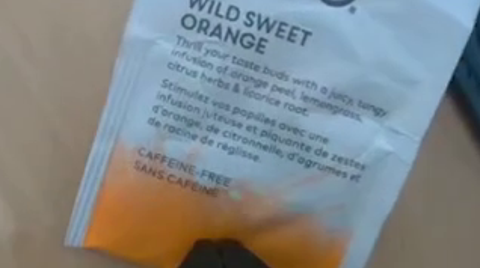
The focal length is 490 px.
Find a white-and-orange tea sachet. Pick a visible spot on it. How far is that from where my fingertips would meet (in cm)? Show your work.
Where the fingertips would meet: pixel (225, 264), depth ≈ 10.9 cm
White-and-orange tea sachet: pixel (264, 92), depth ≈ 9.8 cm
Ahead = object depth - fingertip depth = 9.8 - 10.9 = -1.1 cm
Right of the fingertips ≈ 0.7 cm
Down from the fingertips ≈ -3.6 cm
Distance = sqrt(ahead^2 + right^2 + down^2) = sqrt((-1.1)^2 + 0.7^2 + (-3.6)^2) = 3.8 cm
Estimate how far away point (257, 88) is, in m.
0.10
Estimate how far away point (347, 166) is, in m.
0.10
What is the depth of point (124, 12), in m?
0.11
